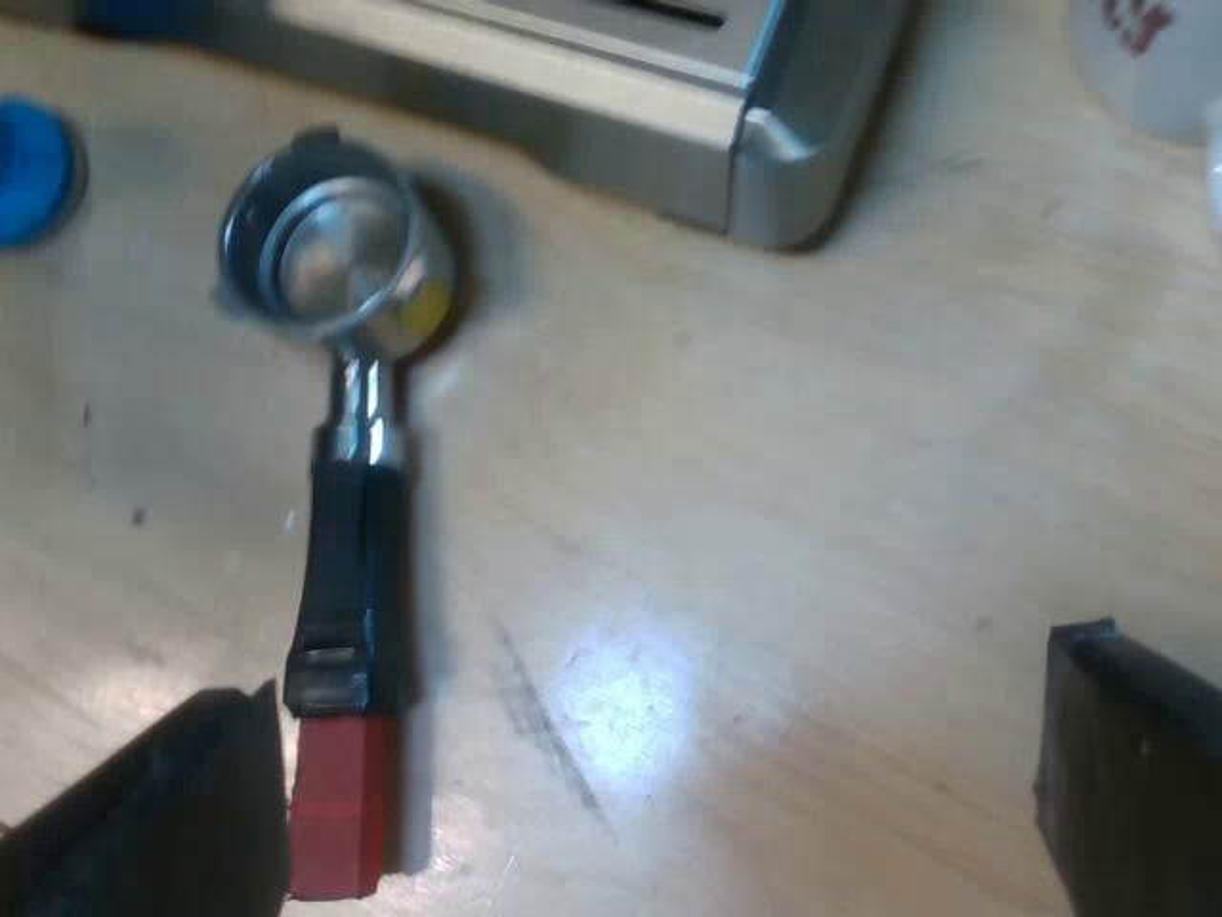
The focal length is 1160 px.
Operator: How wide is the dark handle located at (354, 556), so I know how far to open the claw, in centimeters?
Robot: 3.0 centimeters
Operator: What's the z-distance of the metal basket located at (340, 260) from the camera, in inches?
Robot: 13.5 inches
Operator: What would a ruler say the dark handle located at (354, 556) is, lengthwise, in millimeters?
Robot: 69 millimeters
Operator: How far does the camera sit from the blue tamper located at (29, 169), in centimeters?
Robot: 36.7 centimeters
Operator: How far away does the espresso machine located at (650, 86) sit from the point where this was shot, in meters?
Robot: 0.295 meters
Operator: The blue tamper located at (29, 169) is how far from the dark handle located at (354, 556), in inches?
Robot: 6.7 inches
